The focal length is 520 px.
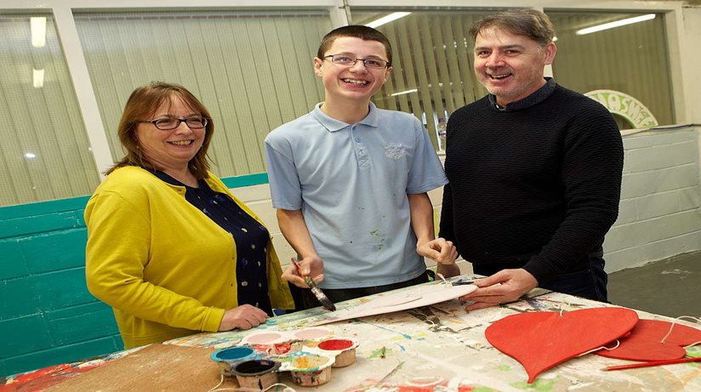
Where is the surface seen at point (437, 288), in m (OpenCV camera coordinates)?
(0.23, 0.25, 1.39)

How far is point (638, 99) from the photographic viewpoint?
447 cm

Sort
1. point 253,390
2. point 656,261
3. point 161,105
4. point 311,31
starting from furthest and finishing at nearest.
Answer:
point 656,261 → point 311,31 → point 161,105 → point 253,390

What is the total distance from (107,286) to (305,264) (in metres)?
0.52

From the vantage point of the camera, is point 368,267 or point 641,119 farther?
point 641,119

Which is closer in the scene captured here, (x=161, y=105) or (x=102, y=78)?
(x=161, y=105)

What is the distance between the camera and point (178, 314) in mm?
1303

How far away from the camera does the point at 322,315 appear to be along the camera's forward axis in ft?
4.46

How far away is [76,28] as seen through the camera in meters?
2.62

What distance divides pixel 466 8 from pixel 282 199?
2670mm

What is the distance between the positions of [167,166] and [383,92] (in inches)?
84.0

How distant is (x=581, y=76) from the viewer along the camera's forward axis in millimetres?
4227

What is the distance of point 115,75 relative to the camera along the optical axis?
2.70m

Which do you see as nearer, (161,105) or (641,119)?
(161,105)

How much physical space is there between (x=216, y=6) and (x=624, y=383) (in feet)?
8.97

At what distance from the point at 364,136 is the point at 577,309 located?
0.82m

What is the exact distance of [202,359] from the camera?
109 centimetres

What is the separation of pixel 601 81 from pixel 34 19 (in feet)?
13.2

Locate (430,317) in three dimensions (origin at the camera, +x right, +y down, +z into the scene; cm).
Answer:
(19, 28, 121)

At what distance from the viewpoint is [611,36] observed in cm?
442

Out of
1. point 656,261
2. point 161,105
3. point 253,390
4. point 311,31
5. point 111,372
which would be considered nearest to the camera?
point 253,390

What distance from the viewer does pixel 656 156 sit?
4355mm

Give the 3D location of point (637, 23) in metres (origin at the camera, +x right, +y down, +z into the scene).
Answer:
(2.51, -1.51, 4.54)
